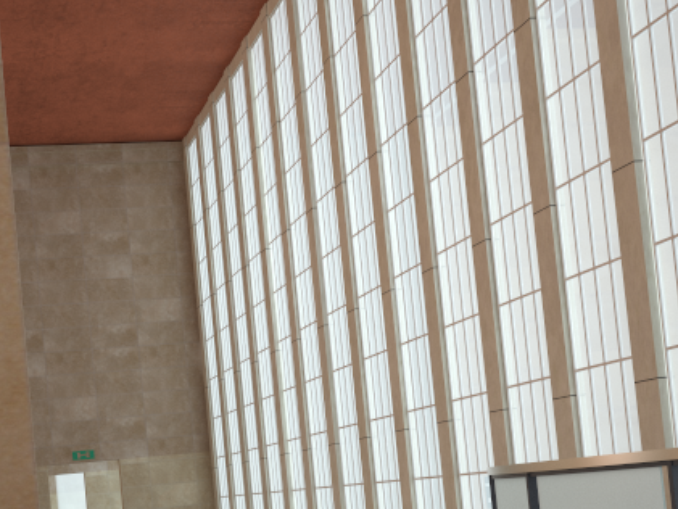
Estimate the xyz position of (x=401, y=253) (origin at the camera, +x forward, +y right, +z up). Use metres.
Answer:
(35.15, 1.54, 0.00)

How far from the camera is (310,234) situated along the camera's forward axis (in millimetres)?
42925

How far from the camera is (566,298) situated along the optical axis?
1028 inches

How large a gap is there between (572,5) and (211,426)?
124ft

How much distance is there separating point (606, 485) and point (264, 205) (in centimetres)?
3855

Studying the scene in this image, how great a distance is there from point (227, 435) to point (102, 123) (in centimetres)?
1376

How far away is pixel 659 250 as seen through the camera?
2279 cm

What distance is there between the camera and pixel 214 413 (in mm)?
60176

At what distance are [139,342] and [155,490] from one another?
6.40 meters

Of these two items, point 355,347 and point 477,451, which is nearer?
point 477,451

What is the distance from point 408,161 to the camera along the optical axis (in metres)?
34.4

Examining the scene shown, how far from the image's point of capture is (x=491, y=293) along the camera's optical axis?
29.3 metres

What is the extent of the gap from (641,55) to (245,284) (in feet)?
99.7

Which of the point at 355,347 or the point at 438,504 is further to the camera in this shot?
the point at 355,347

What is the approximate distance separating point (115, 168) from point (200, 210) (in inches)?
178

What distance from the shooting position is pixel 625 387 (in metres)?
24.0

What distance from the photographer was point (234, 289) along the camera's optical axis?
54805 mm

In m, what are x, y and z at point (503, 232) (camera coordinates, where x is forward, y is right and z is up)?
(28.86, 3.29, 0.42)

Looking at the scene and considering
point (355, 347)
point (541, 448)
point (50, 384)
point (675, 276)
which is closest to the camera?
point (675, 276)

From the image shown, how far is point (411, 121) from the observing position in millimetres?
33571

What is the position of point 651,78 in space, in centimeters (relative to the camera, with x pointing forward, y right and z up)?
(2288, 490, 274)

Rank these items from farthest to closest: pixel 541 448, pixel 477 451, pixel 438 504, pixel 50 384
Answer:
pixel 50 384 > pixel 438 504 > pixel 477 451 > pixel 541 448

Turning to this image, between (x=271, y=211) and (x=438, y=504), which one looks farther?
(x=271, y=211)
